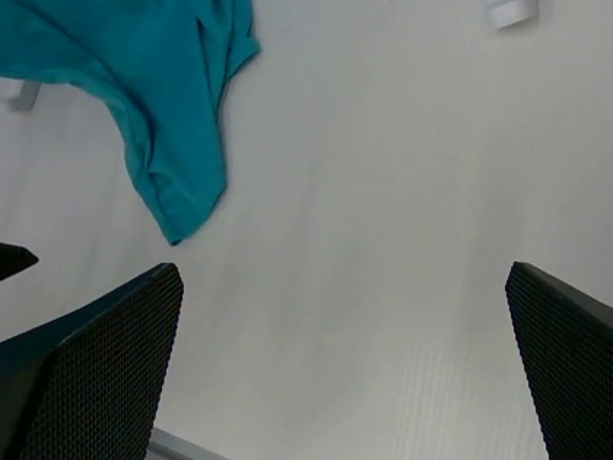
Where along the depth axis is the point at x=352, y=348, counting from the camera? Measure in inches. Round it.
16 in
Say which is more distant from the camera: the point at x=571, y=246 or the point at x=342, y=98.
The point at x=342, y=98
Does the camera see the point at x=514, y=184 from a shorter distance than the point at x=41, y=425?
No
Has the point at x=371, y=449 got more than 31 in of space between it and the camera?
No
Measure the straight-line distance from the point at x=352, y=348 to the point at x=41, y=425. Measure in inches. Round it.
13 in
depth of the point at x=515, y=21
Measure in inches. Round it.
14 in
